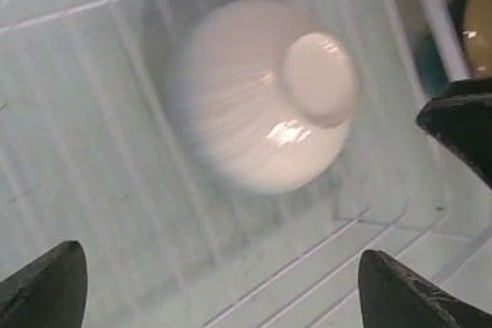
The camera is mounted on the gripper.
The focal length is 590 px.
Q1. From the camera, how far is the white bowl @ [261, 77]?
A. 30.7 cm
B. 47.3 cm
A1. A

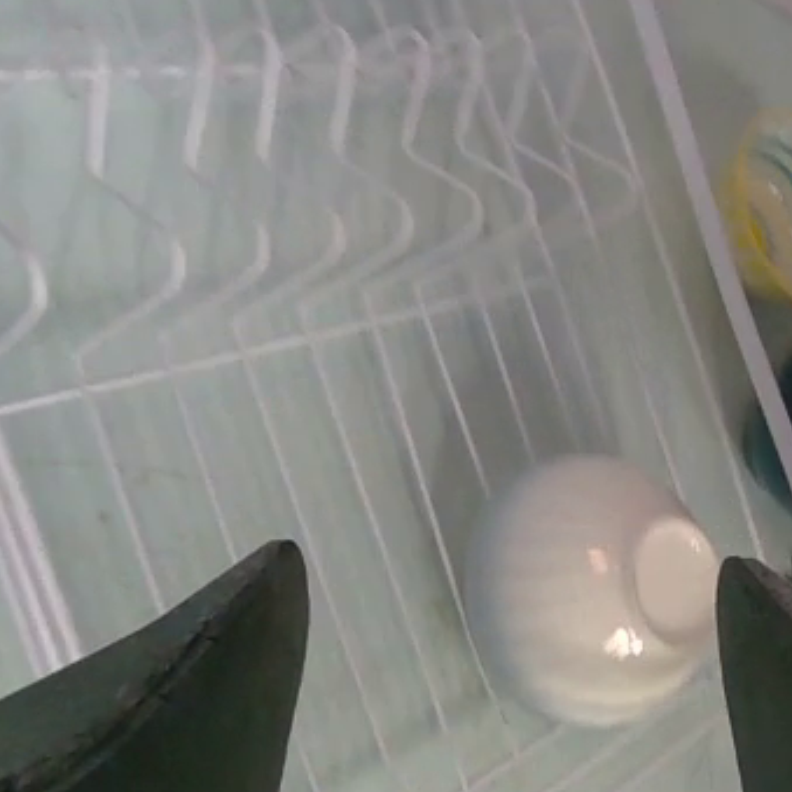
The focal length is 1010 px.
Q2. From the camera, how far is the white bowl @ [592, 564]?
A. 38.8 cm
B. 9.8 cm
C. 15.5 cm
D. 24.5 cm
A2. A

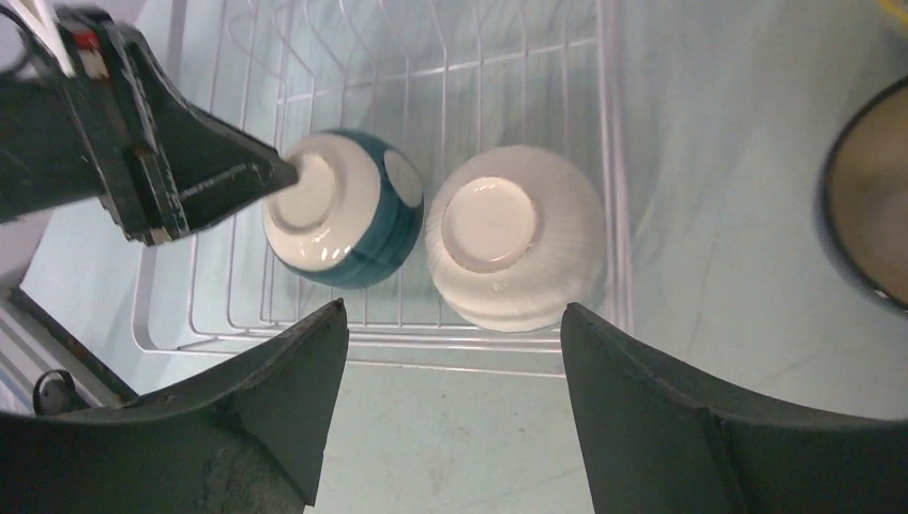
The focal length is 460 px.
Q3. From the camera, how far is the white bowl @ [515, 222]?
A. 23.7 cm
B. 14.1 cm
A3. A

